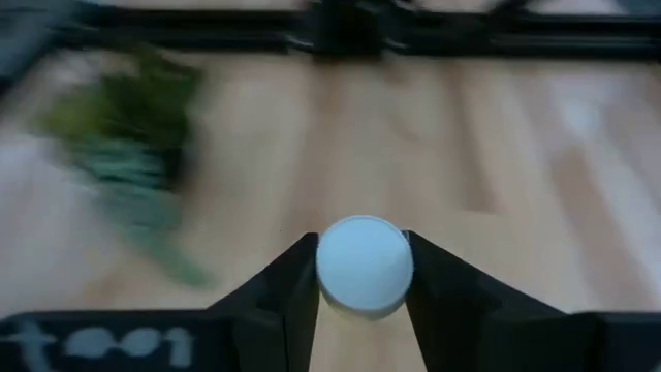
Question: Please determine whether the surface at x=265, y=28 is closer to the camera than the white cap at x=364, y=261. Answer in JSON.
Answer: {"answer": false}

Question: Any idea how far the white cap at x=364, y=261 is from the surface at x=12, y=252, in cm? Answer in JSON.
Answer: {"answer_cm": 29.8}

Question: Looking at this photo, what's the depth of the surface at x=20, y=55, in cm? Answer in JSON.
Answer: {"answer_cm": 38.5}

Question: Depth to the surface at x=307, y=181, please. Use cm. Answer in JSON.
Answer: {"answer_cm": 28.6}

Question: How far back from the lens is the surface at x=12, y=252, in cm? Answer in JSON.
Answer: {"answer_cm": 25.0}

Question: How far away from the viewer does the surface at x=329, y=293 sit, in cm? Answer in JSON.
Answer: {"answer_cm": 8.6}

